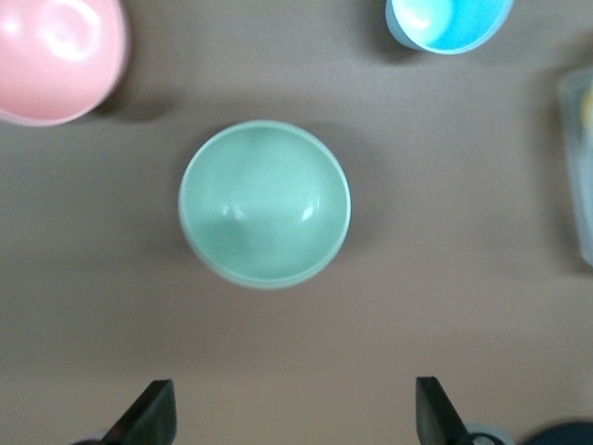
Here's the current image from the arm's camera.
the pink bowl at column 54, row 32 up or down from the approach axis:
up
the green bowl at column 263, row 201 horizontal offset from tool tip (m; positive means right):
-0.041
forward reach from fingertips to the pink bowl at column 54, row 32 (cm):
18.0
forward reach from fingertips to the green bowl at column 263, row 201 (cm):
21.2
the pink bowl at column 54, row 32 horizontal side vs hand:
left
